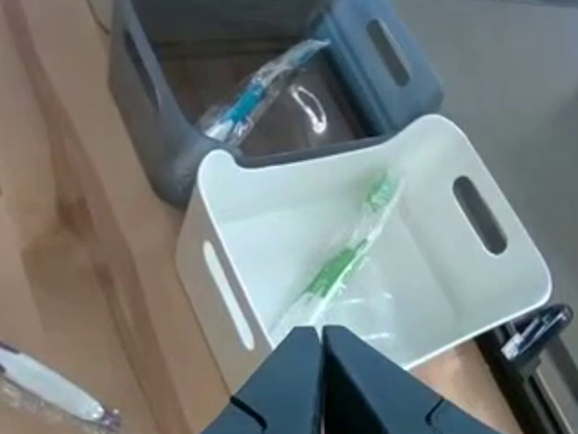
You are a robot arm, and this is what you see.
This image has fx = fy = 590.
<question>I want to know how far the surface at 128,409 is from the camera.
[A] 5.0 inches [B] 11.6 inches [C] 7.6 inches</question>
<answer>[B]</answer>
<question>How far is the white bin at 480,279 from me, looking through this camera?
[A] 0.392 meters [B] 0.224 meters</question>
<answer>[A]</answer>
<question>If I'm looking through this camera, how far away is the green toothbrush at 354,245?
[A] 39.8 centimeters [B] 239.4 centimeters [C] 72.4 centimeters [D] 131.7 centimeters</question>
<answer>[A]</answer>
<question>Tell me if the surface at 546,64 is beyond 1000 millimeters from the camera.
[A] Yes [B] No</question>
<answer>[A]</answer>
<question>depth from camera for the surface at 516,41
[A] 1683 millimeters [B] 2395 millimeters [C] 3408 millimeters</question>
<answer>[B]</answer>
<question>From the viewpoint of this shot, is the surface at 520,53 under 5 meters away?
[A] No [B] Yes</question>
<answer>[B]</answer>
